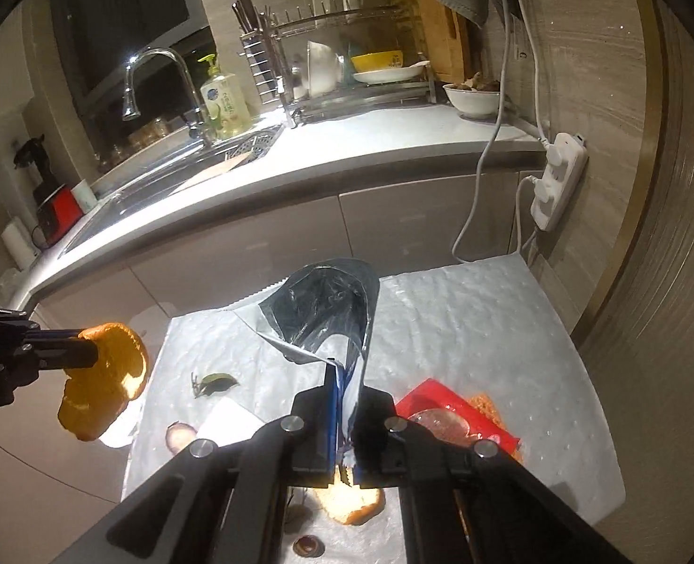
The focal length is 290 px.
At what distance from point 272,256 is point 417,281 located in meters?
0.246

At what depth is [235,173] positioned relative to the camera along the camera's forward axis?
0.440 metres

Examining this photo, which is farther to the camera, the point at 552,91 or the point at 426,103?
the point at 426,103

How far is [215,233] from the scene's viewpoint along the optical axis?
44.3cm

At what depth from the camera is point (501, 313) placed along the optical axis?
0.324 m

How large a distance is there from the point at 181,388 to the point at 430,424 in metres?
0.322

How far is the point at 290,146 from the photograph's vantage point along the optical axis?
0.485 m

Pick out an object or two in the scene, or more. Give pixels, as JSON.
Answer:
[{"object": "empty foil packet", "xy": [324, 310]}]

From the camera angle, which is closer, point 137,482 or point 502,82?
point 137,482

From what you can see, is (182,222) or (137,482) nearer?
(137,482)

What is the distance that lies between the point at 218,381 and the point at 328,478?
321 millimetres

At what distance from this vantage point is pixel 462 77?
44.4 centimetres

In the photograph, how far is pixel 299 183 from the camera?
39.9 cm

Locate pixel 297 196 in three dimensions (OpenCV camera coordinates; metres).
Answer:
(-0.073, -0.128, 0.414)

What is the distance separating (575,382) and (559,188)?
0.854ft

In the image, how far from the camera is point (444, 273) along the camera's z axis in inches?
15.39

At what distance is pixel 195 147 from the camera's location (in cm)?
81.7

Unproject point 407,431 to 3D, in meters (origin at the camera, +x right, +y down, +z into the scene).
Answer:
(0.018, 0.043, 0.074)
